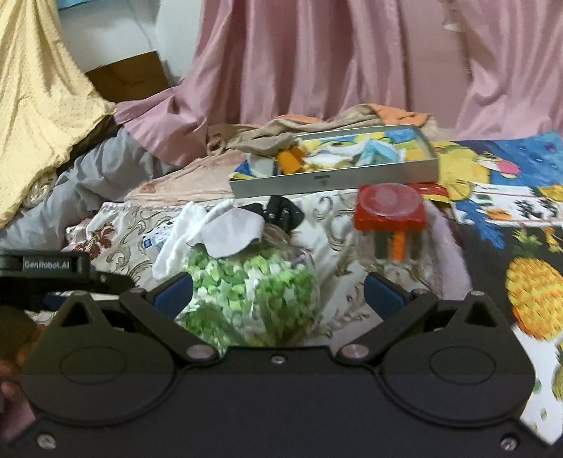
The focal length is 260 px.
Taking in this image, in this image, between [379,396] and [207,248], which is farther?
[207,248]

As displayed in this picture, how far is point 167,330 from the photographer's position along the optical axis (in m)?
0.07

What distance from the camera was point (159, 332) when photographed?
0.211ft

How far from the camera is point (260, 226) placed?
0.26 m

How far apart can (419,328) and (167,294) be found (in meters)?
0.10

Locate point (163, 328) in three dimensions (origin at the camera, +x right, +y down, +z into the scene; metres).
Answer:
(-0.035, 0.028, 0.067)

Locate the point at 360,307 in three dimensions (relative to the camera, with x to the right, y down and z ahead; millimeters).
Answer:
(79, 79, 265)

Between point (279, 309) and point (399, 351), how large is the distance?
0.600 feet

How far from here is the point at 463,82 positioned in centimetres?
49.1

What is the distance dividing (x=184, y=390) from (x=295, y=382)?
0.02 m

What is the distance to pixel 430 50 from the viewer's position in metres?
0.49

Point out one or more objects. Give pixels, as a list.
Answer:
- brocade bedspread (116, 233)

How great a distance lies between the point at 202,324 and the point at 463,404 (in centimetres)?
18.4

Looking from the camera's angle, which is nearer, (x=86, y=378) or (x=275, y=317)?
(x=86, y=378)

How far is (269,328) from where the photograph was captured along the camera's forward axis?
0.714 ft

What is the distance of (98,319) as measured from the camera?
65mm

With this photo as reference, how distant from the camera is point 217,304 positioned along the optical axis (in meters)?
0.21

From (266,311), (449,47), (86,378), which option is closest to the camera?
(86,378)
